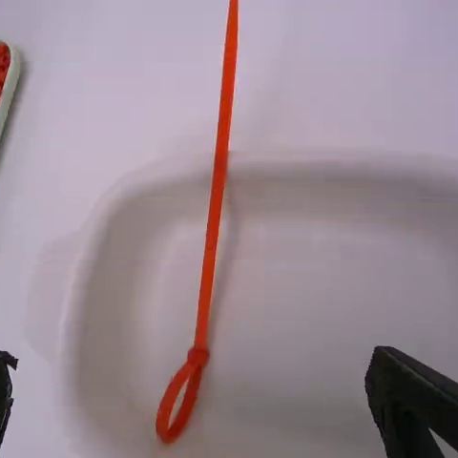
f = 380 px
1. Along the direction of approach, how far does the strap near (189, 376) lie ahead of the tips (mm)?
The strap near (189, 376) is 67 mm ahead.
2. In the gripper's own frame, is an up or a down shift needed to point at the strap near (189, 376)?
You'd move down.
